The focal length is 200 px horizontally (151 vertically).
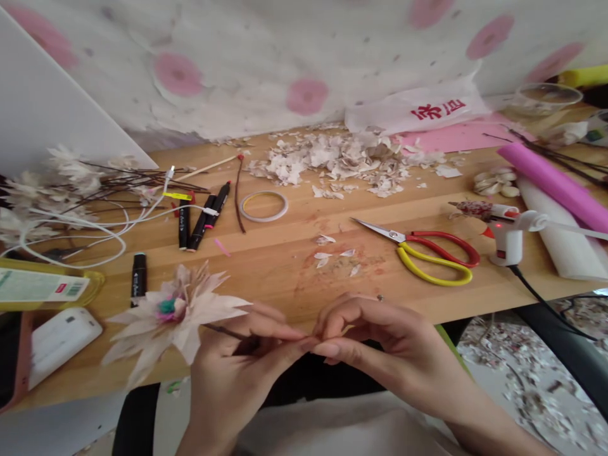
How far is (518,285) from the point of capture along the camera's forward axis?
29.7cm

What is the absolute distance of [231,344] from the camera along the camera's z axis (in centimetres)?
14.1

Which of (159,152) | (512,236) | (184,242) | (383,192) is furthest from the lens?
(159,152)

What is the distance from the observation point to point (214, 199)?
37.4 centimetres

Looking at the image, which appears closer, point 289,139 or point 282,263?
point 282,263

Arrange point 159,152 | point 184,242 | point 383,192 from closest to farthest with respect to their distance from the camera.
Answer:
1. point 184,242
2. point 383,192
3. point 159,152

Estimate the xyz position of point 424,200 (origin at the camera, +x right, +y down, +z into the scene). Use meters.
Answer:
(0.219, -0.067, 0.378)

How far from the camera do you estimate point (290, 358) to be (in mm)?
142

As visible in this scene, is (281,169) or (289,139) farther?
(289,139)

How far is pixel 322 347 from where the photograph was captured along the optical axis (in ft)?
0.44

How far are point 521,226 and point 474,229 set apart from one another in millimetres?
80

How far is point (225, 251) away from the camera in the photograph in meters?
0.33

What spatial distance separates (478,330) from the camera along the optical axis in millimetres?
844

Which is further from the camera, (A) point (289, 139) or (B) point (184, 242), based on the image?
(A) point (289, 139)

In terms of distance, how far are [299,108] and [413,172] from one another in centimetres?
32.2

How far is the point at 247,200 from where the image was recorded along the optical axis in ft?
1.25

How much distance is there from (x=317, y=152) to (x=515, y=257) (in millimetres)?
391

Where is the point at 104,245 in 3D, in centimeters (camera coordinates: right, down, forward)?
(-35.8, 4.2, 34.0)

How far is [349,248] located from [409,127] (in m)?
0.38

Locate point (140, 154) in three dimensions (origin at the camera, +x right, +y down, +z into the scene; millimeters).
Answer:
(-333, -197, 390)

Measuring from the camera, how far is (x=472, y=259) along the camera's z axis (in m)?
0.31

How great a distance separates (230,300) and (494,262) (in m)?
0.38

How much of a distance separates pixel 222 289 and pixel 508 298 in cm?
39.7
